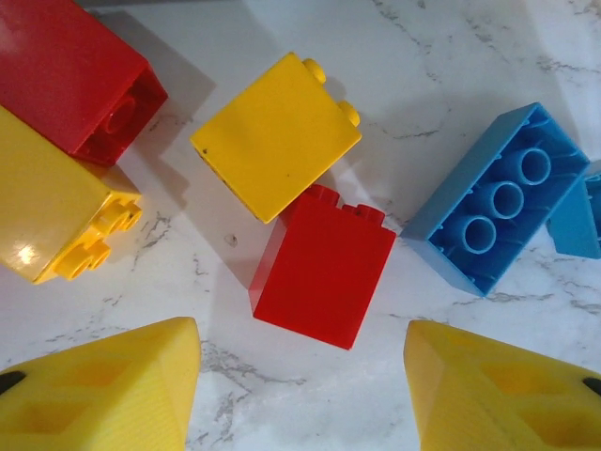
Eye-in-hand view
With image x growing to the right, if the target is the yellow brick at x=283, y=132 and the gripper is at the red lego at x=73, y=82, is the error (target x minus gripper x) negative or positive?

Positive

If this photo were flipped left-to-right, would the red lego at x=73, y=82 be to the right or left of the yellow brick at x=283, y=132?

Right

